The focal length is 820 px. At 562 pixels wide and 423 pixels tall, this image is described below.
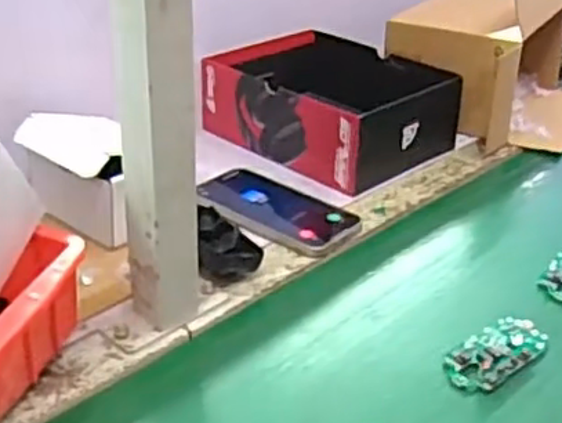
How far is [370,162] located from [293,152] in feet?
0.287

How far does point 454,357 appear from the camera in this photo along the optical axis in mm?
614

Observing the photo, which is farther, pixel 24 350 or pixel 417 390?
pixel 417 390

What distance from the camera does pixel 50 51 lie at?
0.764m

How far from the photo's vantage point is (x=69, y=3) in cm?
75.6

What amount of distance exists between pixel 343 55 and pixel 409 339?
0.483 metres

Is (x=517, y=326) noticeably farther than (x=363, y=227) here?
No

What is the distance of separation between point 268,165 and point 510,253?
27.0 centimetres

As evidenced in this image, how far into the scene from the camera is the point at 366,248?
0.753 metres

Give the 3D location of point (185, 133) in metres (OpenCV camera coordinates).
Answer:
(-0.064, -0.053, 0.556)

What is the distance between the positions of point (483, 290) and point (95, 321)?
12.71 inches

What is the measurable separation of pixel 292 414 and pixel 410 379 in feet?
0.308

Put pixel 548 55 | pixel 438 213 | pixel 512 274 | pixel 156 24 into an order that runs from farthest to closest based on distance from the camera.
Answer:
pixel 548 55 → pixel 438 213 → pixel 512 274 → pixel 156 24

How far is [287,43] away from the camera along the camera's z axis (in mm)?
1026

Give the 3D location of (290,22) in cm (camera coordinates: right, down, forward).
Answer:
(1.2, -23.5, 100.9)

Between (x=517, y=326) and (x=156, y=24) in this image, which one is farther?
(x=517, y=326)

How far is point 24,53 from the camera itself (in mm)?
752

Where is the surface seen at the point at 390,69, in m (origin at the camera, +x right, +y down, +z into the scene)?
(0.134, -0.174, 0.992)

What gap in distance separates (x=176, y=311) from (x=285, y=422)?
128mm

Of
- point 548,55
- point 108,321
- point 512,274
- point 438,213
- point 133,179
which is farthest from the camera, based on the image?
point 548,55

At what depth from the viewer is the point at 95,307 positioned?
26.48 inches

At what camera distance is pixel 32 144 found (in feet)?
2.433

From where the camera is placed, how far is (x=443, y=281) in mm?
704
